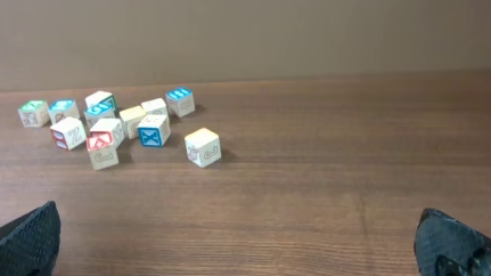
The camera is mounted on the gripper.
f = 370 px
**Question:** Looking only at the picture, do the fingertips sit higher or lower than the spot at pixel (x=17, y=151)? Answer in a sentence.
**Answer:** In the picture, the fingertips appear lower than the spot at pixel (x=17, y=151).

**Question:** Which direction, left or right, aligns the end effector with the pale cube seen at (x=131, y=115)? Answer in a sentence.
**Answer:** Horizontally, the pale cube seen at (x=131, y=115) is offset from the gripper to the left.

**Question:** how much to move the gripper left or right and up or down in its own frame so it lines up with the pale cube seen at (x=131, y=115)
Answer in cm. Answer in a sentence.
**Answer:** To center the pale cube seen at (x=131, y=115) on the tool axis, the gripper moves 14.3 cm to the left and 16.1 cm down.

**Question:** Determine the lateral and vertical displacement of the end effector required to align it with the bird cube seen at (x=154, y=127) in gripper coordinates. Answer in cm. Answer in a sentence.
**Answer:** The alignment correction needed for the bird cube seen at (x=154, y=127) in the gripper frame is 10.6 cm to the left and 16.0 cm down.

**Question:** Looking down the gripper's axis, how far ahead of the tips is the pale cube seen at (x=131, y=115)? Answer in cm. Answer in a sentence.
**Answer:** Projected onto the approach axis, the distance from the fingertips to the pale cube seen at (x=131, y=115) comes to 35.5 cm.

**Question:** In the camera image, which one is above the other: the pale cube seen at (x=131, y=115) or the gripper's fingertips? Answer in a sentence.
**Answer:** The pale cube seen at (x=131, y=115) appears above the gripper's fingertips in the camera image.

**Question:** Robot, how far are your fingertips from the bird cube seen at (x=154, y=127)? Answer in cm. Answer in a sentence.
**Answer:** Measured from the fingertips, the bird cube seen at (x=154, y=127) is 37.7 cm away.

